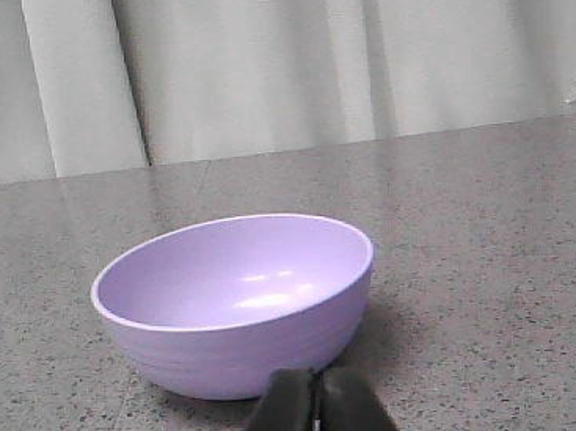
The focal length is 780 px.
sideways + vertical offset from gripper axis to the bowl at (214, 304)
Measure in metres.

left 0.054 m; down 0.116 m

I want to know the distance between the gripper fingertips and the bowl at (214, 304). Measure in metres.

0.307 m

